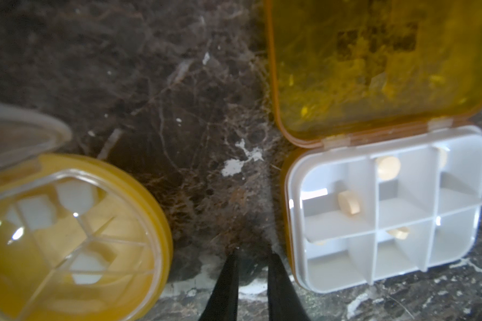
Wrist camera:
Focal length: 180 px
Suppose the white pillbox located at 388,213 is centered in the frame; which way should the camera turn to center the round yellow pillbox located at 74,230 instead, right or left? left
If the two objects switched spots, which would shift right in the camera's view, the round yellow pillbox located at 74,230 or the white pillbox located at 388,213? the round yellow pillbox
